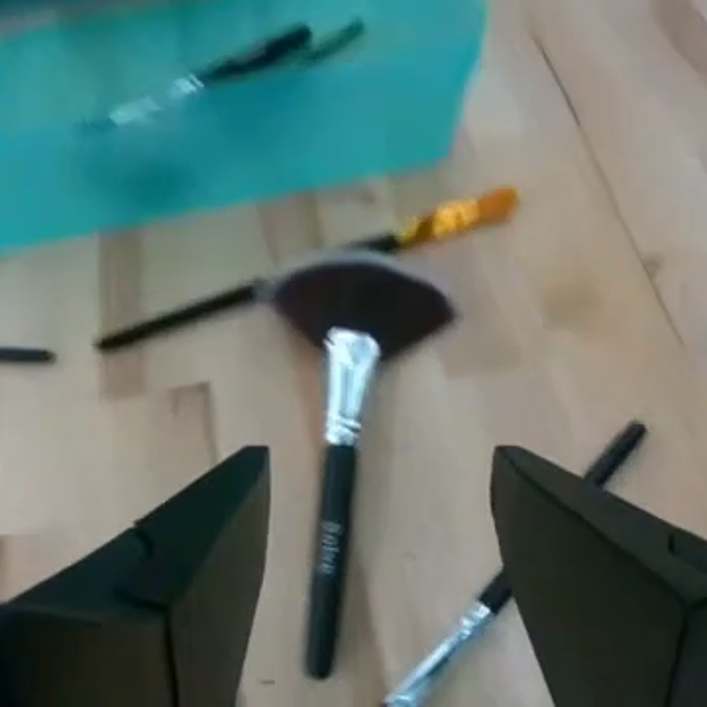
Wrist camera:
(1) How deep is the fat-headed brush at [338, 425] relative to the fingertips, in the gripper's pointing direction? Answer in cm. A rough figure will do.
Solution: roughly 11 cm
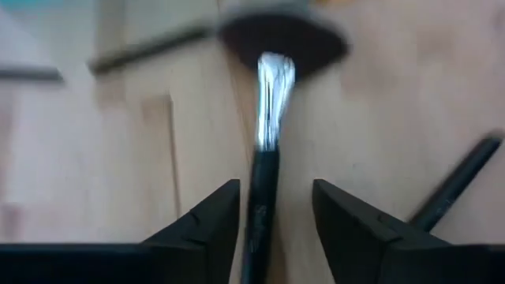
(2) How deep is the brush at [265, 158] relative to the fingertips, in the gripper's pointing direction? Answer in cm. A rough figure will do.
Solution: roughly 1 cm
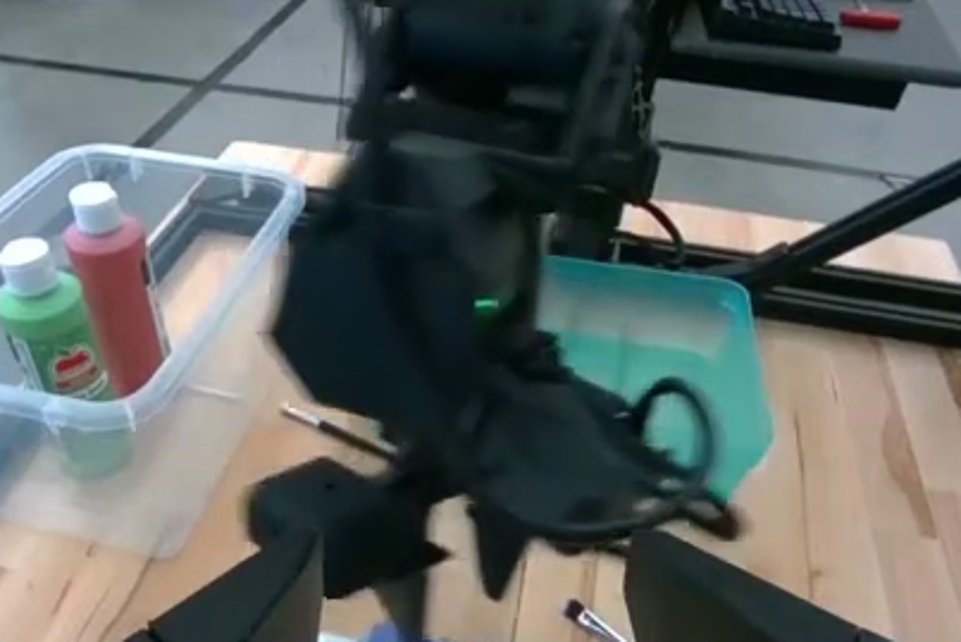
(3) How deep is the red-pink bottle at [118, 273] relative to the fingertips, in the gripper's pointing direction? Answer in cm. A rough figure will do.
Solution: roughly 39 cm
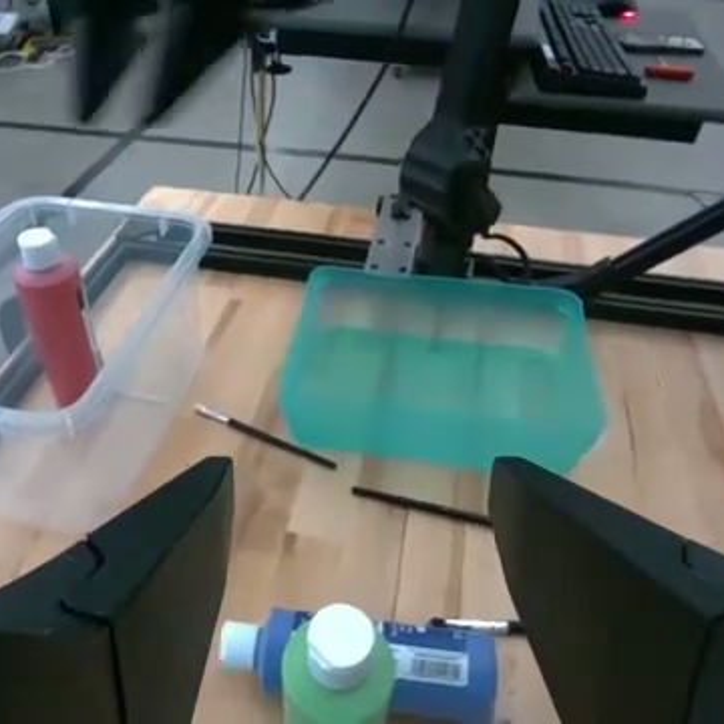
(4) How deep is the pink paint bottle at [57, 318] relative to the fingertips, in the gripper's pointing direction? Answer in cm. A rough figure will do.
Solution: roughly 37 cm
